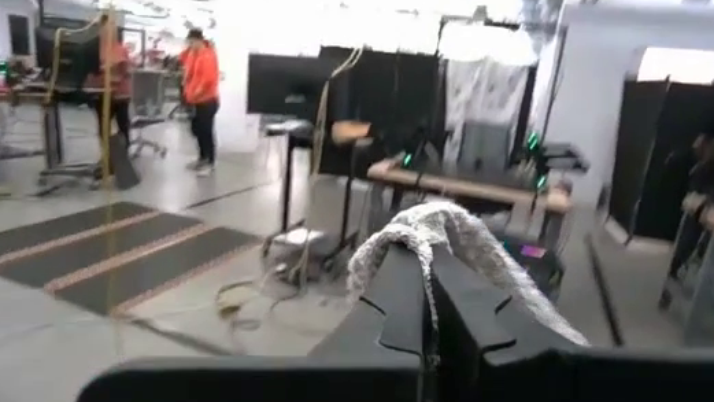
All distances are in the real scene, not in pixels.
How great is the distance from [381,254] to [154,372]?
0.071 meters

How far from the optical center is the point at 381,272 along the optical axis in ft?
0.293

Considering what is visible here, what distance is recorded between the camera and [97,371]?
2003mm

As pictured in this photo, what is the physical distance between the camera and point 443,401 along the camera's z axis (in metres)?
0.084

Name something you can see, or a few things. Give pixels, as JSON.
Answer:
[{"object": "light grey towel", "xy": [443, 222]}]

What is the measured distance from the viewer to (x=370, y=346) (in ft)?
0.201

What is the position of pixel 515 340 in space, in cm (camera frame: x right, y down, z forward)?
(2.2, 2.0, 6.2)

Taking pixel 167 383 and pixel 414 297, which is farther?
pixel 414 297

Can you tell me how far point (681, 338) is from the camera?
2.813m

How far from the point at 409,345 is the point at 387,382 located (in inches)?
1.08

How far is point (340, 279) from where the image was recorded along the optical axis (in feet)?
10.139

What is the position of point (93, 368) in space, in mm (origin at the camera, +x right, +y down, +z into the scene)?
(-1163, 739, 2019)

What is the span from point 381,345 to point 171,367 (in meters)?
0.032

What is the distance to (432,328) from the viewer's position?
8.7 centimetres

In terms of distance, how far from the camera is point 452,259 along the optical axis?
0.096 m

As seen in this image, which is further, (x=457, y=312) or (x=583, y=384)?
(x=457, y=312)
